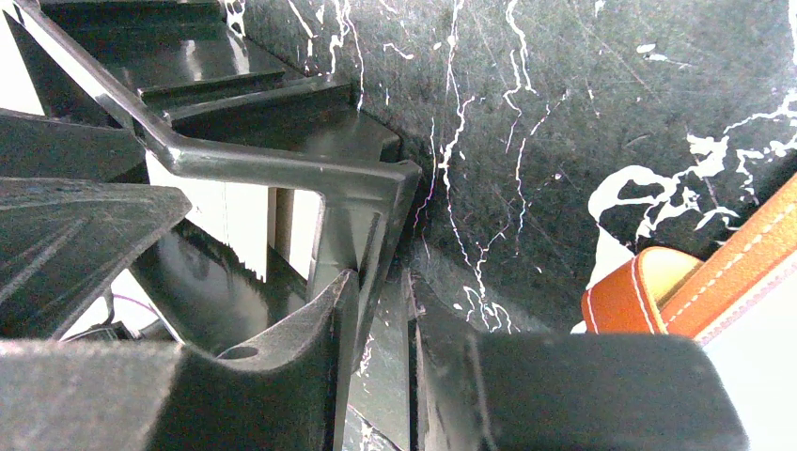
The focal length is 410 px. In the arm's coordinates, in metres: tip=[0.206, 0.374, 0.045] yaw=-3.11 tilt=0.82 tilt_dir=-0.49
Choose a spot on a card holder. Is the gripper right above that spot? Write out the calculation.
Card holder: pixel (659, 291)
Where the gripper would land: (377, 277)
Offset right in the image ≈ 0.082 m
Offset up in the image ≈ 0.022 m (measured parallel to the ground, though from here the point appears below the landing spot)
Image right, in the arm's axes = (cos(yaw), sin(yaw)) = (cos(-3.11), sin(-3.11)) = (-1.000, -0.032)
Image up, in the arm's axes = (-sin(yaw), cos(yaw)) = (0.032, -1.000)
Move = offset right × image right + offset up × image up = 0.082 × (-1.000, -0.032) + 0.022 × (0.032, -1.000) = (-0.081, -0.025) m
Target = tip + move = (0.206, 0.374) + (-0.081, -0.025) = (0.125, 0.349) m
Length of the move = √((-0.081)² + (-0.025)²) = 0.085 m
Lined up (within 0.02 m)? 0.085 ≥ 0.02, so no
